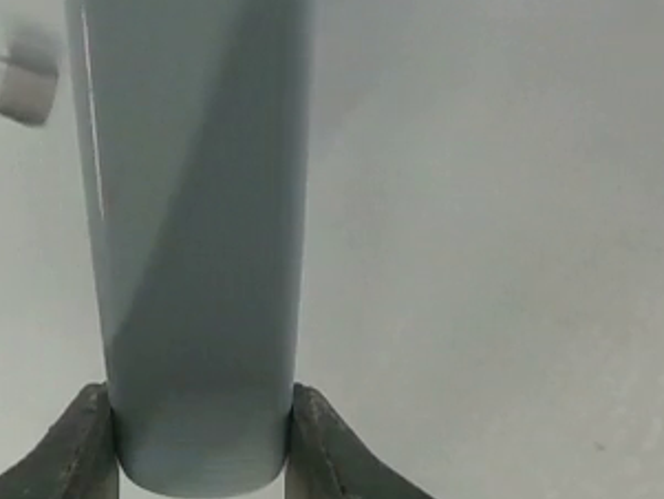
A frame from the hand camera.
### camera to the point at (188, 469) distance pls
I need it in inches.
5.1 in

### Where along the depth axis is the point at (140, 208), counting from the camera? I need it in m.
0.105 m

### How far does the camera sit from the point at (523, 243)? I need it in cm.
18.7 cm

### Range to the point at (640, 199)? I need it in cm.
18.2 cm

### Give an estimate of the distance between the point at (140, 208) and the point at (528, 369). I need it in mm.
113 mm

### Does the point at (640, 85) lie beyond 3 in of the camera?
yes

